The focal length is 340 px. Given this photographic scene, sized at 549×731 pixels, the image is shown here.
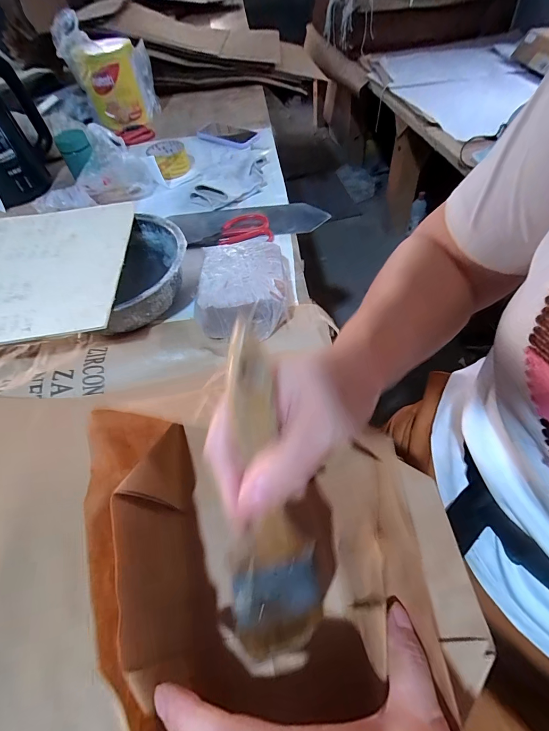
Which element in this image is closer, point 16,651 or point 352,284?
point 16,651

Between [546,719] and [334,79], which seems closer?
[546,719]

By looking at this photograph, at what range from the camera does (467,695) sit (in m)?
0.185

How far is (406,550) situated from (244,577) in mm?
92

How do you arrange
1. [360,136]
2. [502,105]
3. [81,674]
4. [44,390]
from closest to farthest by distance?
[81,674], [44,390], [502,105], [360,136]

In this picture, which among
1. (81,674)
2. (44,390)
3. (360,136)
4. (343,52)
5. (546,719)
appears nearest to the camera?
(81,674)

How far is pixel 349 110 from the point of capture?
6.158ft

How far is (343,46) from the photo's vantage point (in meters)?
1.516

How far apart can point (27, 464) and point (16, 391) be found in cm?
17.0

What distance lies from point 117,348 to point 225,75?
45.35 inches

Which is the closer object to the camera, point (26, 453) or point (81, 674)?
point (81, 674)

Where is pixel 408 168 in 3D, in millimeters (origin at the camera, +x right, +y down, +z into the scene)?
(545, -800, 1375)

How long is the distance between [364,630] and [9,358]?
0.530 m

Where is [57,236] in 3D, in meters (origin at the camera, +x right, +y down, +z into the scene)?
(-0.327, -0.194, 0.509)

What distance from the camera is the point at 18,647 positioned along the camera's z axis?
229mm

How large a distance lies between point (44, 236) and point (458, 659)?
661 mm

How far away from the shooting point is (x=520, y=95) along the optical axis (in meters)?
1.293

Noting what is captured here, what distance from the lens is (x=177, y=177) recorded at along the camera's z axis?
2.536 feet

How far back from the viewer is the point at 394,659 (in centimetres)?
16.5

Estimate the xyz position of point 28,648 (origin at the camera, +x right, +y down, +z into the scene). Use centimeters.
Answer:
(-16.6, 19.2, 22.9)

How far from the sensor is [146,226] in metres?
0.546

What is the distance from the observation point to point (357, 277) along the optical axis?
5.457ft

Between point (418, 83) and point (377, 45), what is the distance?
320 mm
